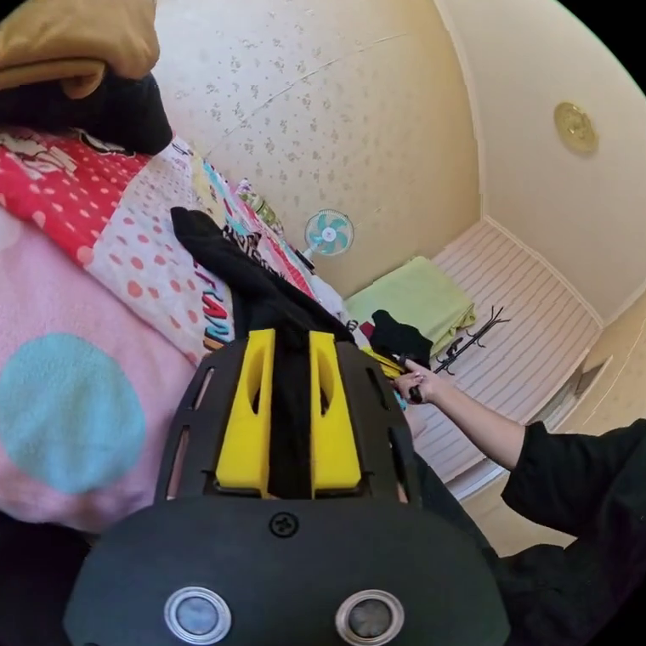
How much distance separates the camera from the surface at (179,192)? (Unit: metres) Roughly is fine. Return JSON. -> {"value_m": 0.36}
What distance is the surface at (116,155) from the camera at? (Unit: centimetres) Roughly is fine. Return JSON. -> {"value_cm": 22}
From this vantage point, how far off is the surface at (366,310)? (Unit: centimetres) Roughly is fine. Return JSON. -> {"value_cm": 264}
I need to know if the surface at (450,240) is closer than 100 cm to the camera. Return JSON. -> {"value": false}
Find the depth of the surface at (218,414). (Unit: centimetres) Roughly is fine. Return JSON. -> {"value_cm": 7}
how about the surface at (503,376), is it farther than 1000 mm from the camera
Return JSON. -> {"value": true}
